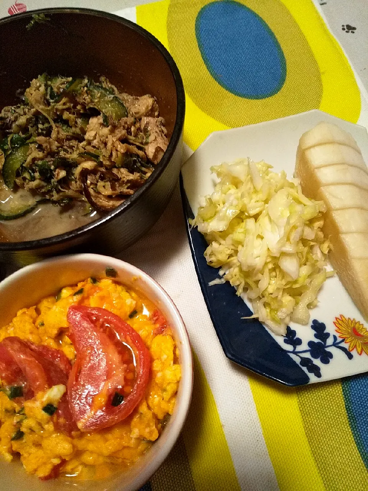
Next: the sliced cucumber seen at x=107, y=102 or the tomato slice seen at x=104, y=368, which is closer to the camera?

The tomato slice

Length of the tomato slice seen at x=104, y=368 (longest side)? Give it in mm.

60 mm

Determine whether the tomato slice seen at x=104, y=368 is wider than 20 mm.

Yep

